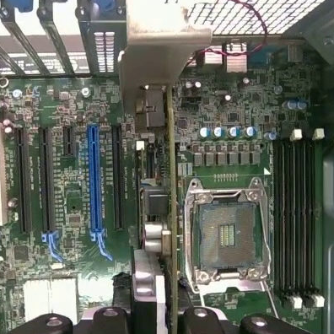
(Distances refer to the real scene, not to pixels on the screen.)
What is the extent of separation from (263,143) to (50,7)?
0.684 feet

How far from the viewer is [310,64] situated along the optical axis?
0.315 meters

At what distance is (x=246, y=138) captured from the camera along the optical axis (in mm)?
305

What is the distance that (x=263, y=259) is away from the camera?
306 mm

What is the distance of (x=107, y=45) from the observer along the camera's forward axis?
0.709 feet

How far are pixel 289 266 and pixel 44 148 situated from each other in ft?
0.790

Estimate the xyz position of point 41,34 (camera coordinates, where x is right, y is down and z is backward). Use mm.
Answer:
(-75, -79, -195)

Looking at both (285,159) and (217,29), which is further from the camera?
(285,159)

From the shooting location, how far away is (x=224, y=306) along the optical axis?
0.988 feet

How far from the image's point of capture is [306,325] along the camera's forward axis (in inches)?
12.35

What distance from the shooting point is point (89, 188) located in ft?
0.915

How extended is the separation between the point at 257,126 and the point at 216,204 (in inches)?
3.11

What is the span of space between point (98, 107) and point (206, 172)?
11.0cm

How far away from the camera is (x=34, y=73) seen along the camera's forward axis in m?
0.271

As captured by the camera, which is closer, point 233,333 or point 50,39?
point 233,333

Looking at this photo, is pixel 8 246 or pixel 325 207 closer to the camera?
pixel 8 246

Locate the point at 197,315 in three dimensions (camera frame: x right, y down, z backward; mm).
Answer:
(10, 48, -106)

